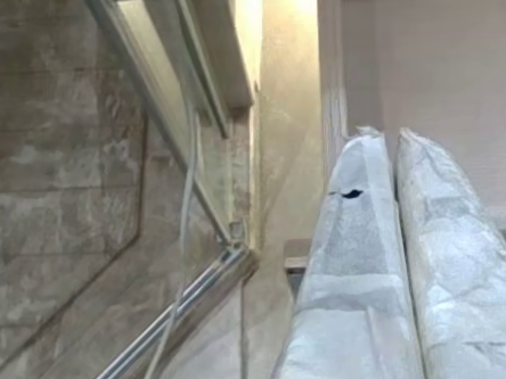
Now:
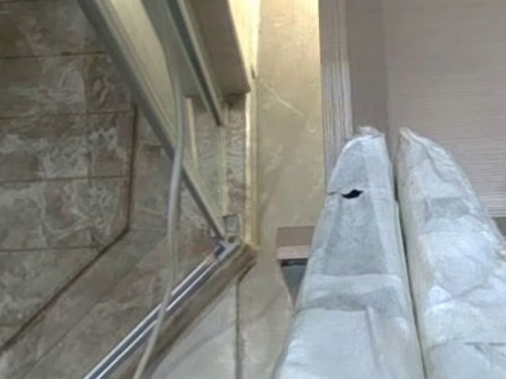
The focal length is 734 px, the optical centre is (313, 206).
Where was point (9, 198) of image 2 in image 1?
[27, 206]
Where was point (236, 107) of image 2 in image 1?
[240, 120]
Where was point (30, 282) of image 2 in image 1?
[47, 286]
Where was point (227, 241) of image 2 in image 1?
[233, 247]
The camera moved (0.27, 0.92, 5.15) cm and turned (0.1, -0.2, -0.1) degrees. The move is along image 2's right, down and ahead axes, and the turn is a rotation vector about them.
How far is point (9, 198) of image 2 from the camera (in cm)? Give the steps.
In image 1: (27, 206)
Lens distortion: small
Corrected for the turn = (27, 206) rotated by (-0.1, 0.2, 0.1) degrees = (30, 207)
Disparity in x = 30 - 9 = 21 px
Pixels from centre = 30 - 313 = -283 px
Depth = (focal length * move right - pixels from centre * move ahead) / disparity = (734 * 0.27 - (-283) * 5.15) / 21 = (198.18 - (-1457.45)) / 21 = 1655.63 / 21 = 78.8 cm
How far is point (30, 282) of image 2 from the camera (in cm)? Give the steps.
In image 1: (47, 286)
Lens distortion: small
Corrected for the turn = (47, 286) rotated by (-0.1, 0.2, 0.1) degrees = (50, 287)
Disparity in x = 50 - 30 = 20 px
Pixels from centre = 50 - 313 = -263 px
Depth = (focal length * move right - pixels from centre * move ahead) / disparity = (734 * 0.27 - (-263) * 5.15) / 20 = (198.18 - (-1354.45)) / 20 = 1552.63 / 20 = 77.6 cm
